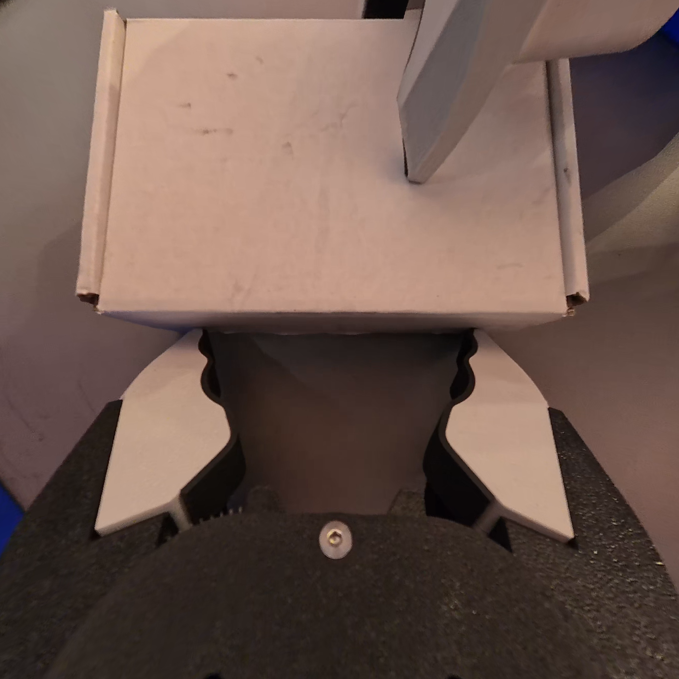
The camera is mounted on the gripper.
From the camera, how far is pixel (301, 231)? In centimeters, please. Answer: 9.1 centimeters
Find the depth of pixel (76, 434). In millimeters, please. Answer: 133 millimeters
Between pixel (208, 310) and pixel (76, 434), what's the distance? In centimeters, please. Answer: 10.8 centimeters
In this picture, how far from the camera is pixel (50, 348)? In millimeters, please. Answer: 139 millimeters
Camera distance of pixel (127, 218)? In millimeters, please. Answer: 91 millimeters
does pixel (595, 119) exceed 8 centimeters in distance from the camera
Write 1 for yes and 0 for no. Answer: 1
